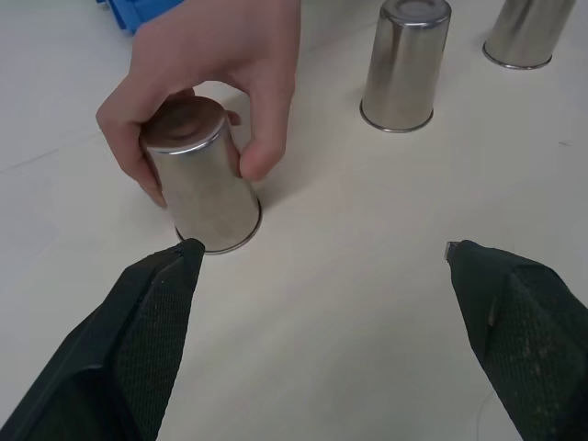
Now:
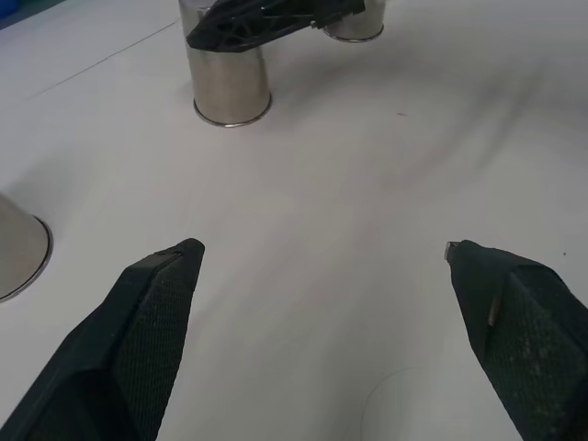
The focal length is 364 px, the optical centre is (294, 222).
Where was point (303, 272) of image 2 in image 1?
[433, 270]
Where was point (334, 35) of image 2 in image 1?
[493, 62]
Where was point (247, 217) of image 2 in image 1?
[386, 211]
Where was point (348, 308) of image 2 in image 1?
hidden
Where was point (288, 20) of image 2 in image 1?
moved
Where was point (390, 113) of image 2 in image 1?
[542, 142]
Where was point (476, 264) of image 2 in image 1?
on the gripper
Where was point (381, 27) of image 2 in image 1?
[545, 59]
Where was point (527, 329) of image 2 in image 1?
on the gripper
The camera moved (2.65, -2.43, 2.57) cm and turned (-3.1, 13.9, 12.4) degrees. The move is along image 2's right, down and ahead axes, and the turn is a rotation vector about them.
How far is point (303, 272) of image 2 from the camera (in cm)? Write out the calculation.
In image 1: (433, 270)
Lens distortion: small
With the camera's turn undone = (433, 270) rotated by (3.1, -13.9, -12.4) degrees = (343, 228)
Shift in y = 228 - 272 = -44 px
Pixels from centre = 228 - 222 = 6 px
Depth = (focal length * move down - pixels from centre * move ahead) / shift = (364 * (-2.43) - 6 * 2.57) / (-44) = (-884.52 - 15.42) / (-44) = -899.94 / (-44) = 20.5 cm
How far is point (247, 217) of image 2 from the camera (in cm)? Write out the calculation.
In image 1: (386, 211)
Lens distortion: small
With the camera's turn undone = (386, 211) rotated by (3.1, -13.9, -12.4) degrees = (290, 182)
Shift in x = 290 - 247 = 43 px
Pixels from centre = 290 - 294 = -4 px
Depth = (focal length * move right - pixels from centre * move ahead) / shift = (364 * 2.65 - (-4) * 2.57) / 43 = (964.6 - (-10.28)) / 43 = 974.88 / 43 = 22.7 cm
